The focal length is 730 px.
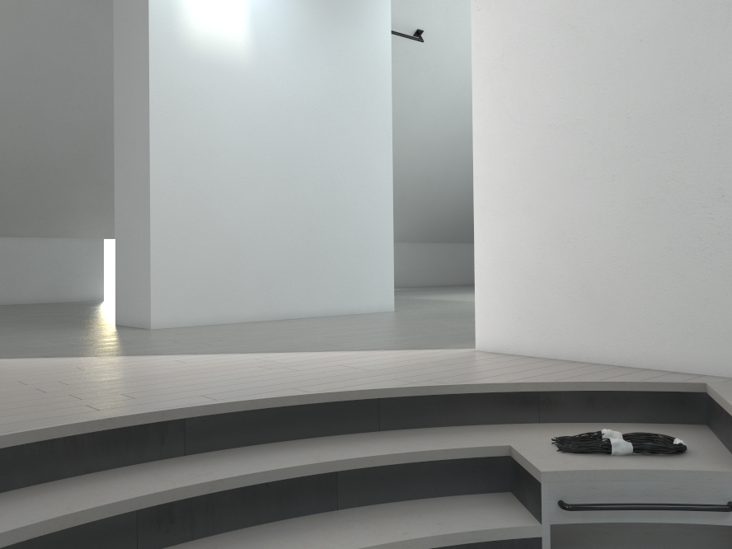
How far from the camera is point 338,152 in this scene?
23.4ft

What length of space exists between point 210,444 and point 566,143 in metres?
2.28

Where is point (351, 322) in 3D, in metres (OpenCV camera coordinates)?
(-0.12, 0.41, 6.26)

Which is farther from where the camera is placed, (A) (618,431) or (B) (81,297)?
(B) (81,297)

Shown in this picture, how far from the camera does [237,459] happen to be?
8.53ft

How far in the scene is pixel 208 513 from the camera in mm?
2347

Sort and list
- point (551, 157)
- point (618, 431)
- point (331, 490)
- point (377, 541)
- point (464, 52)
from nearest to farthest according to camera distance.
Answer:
point (377, 541)
point (331, 490)
point (618, 431)
point (551, 157)
point (464, 52)

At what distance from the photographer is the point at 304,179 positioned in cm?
686

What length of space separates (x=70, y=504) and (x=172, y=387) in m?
0.95

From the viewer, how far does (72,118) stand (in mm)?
8676

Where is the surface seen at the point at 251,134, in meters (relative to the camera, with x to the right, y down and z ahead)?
(-1.02, -1.24, 6.48)

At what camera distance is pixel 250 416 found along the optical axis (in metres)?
2.79

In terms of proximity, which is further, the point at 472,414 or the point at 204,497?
the point at 472,414

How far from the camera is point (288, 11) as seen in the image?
22.1 ft

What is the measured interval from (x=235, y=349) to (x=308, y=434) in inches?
63.8

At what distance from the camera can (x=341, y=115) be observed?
7.15 m

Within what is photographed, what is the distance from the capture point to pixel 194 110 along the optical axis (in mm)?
6112

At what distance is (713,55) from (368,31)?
475 cm

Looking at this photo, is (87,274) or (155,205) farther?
(87,274)

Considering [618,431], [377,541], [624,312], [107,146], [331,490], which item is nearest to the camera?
[377,541]

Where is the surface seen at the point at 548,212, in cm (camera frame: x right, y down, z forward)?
(96, -33, 380)

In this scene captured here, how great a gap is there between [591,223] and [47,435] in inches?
102

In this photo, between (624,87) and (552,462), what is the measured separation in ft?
6.27
